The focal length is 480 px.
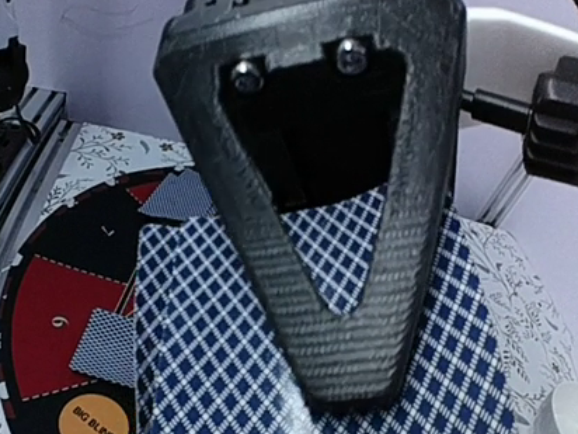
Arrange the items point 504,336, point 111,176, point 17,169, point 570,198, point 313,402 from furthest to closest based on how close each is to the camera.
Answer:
point 570,198, point 504,336, point 111,176, point 17,169, point 313,402

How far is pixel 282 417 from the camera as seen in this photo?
0.070m

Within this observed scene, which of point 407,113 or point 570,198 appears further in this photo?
point 570,198

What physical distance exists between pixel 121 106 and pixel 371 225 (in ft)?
2.041

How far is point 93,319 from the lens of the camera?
0.348 meters

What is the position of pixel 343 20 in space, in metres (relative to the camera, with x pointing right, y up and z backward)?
(0.011, 0.039, -0.090)

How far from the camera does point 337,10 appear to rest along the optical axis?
0.091 metres

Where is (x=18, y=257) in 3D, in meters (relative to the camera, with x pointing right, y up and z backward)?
(-0.234, -0.032, -0.369)

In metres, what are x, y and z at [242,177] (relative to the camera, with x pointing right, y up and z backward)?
(-0.009, 0.007, -0.087)

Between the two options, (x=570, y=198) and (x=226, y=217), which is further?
(x=570, y=198)

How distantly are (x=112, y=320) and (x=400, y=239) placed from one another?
326 mm

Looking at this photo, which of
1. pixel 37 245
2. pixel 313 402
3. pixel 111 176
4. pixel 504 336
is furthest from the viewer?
pixel 504 336

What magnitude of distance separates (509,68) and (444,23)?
0.050m

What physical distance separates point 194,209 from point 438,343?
0.443 m

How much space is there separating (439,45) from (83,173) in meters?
0.480

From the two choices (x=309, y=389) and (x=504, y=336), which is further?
(x=504, y=336)

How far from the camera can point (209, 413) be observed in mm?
72

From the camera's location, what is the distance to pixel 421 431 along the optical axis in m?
0.066

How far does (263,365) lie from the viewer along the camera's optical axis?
0.076 m

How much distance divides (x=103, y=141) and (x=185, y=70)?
0.505 metres

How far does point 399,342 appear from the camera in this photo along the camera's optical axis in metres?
0.071

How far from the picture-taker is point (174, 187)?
0.517m

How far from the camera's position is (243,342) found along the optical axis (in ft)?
0.259
